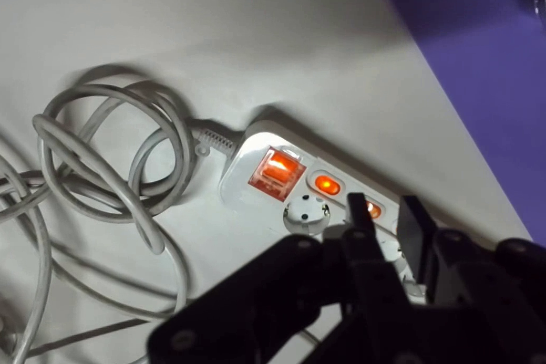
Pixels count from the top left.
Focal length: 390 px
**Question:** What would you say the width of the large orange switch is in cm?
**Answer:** Probably around 3.2 centimetres.

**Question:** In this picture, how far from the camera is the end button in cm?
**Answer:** Around 30.3 centimetres.

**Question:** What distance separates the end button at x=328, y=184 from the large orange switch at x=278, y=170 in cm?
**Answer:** 4.1 centimetres

